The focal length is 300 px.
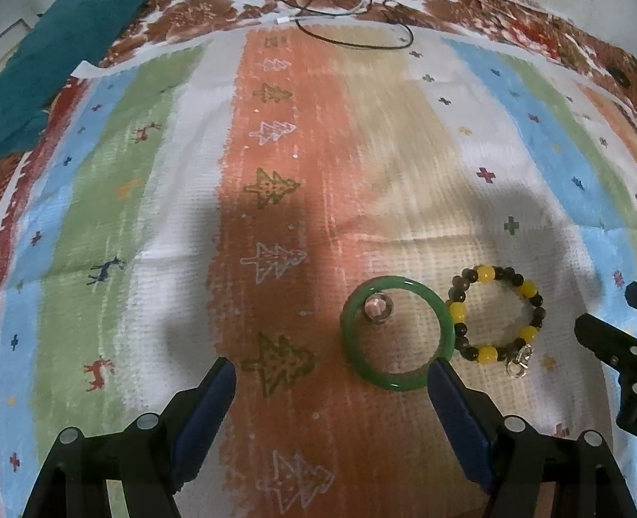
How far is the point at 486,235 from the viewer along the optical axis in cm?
20.9

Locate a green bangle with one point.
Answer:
[397, 334]

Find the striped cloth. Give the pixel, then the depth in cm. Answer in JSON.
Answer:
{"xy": [128, 235], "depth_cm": 20.8}

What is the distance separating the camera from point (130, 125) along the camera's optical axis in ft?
0.910

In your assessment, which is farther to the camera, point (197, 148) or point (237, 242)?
point (197, 148)

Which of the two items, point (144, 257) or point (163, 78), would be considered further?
point (163, 78)

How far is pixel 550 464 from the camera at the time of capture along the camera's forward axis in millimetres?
49

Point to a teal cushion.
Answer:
(54,58)

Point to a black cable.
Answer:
(355, 45)

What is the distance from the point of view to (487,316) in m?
0.181

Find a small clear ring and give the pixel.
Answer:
(377, 307)

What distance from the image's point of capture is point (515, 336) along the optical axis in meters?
0.174

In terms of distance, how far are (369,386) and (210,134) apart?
0.820 feet

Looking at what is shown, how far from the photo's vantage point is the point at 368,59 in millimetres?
322

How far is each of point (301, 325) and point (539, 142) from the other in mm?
334

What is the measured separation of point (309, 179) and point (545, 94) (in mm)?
442

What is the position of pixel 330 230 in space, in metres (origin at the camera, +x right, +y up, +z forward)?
(0.008, 0.019, 0.209)

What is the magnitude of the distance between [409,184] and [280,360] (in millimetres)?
164

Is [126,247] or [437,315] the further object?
[126,247]

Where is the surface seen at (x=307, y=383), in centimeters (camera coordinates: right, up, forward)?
(-0.7, -7.0, 16.0)

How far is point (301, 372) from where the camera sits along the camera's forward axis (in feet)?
0.536

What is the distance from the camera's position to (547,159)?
254 millimetres
